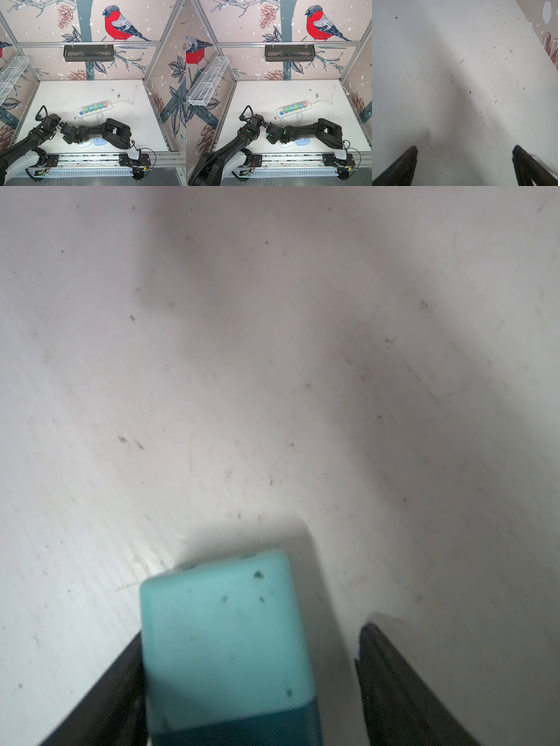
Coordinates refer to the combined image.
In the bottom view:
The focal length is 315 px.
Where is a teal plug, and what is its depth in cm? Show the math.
Location: (224, 623)
Edges: (143, 663), (306, 647)
Size in pixels = sqrt((306 - 143)**2 + (663 - 647)**2) = 164 px
Actual size ~ 3.9 cm
Distance = focal length * actual size / size in pixels = 315 * 3.9 / 164 = 7.5 cm
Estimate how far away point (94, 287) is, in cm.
11.9
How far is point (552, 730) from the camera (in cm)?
9.0
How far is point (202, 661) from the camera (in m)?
0.073
